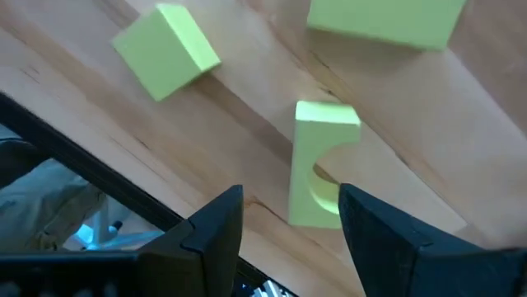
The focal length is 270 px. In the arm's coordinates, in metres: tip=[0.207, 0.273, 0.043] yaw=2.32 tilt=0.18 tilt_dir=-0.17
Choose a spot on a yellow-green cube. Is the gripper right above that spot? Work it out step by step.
Yellow-green cube: at (167, 49)
Where the gripper would land: (296, 165)
Error right in the image ≈ -0.058 m
Error up in the image ≈ 0.052 m
Image right, in the arm's axes = (cos(yaw), sin(yaw)) = (cos(2.32), sin(2.32)) = (-0.681, 0.732)
Image up, in the arm's axes = (-sin(yaw), cos(yaw)) = (-0.732, -0.681)
Move = error right * image right + error up * image up = -0.058 * (-0.681, 0.732) + 0.052 * (-0.732, -0.681) = (0.001, -0.078) m
Goal = tip + move = (0.207, 0.273) + (0.001, -0.078) = (0.208, 0.195) m
Length of the move = sqrt(0.001^2 + (-0.078)^2) = 0.078 m
Lined up (within 0.02 m)? 0.078 >= 0.02, so no
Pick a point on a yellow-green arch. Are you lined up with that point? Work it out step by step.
Yellow-green arch: at (313, 205)
Where the gripper would land: (296, 165)
Error right in the image ≈ 0.010 m
Error up in the image ≈ -0.024 m
Image right, in the arm's axes = (cos(yaw), sin(yaw)) = (cos(2.32), sin(2.32)) = (-0.681, 0.732)
Image up, in the arm's axes = (-sin(yaw), cos(yaw)) = (-0.732, -0.681)
Move = error right * image right + error up * image up = 0.010 * (-0.681, 0.732) + (-0.024) * (-0.732, -0.681) = (0.011, 0.024) m
Goal = tip + move = (0.207, 0.273) + (0.011, 0.024) = (0.218, 0.297) m
Length of the move = sqrt(0.011^2 + 0.024^2) = 0.026 m
Lined up (within 0.02 m)? 0.026 >= 0.02, so no
